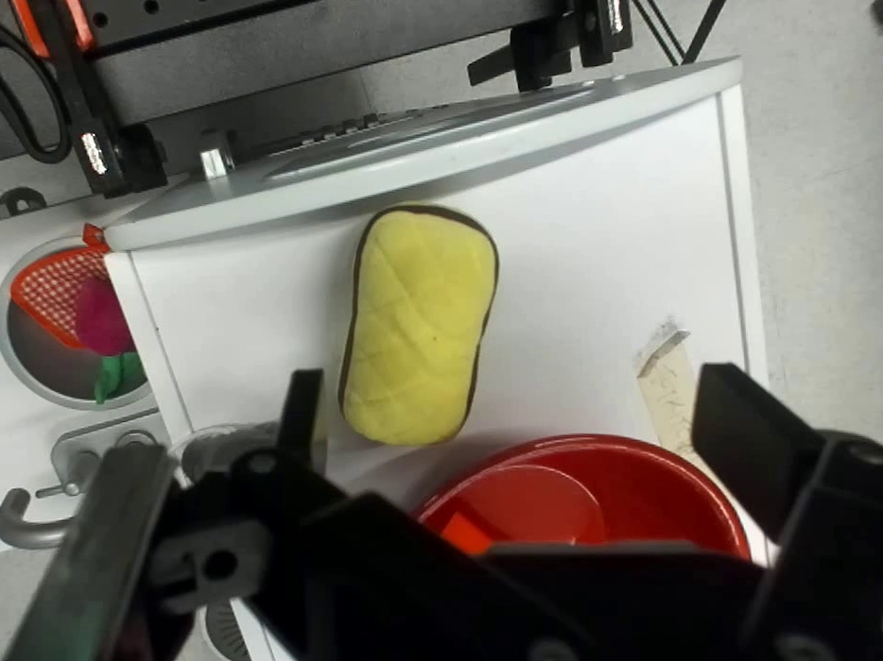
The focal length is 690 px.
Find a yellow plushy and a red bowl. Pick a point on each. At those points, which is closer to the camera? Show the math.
Yellow plushy: at (425, 272), depth ≈ 23.2 cm
Red bowl: at (581, 489), depth ≈ 30.4 cm
Compare the depths: 23.2 < 30.4
Answer: yellow plushy
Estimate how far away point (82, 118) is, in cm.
32.2
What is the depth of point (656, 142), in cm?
27.8
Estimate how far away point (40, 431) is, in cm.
66.2
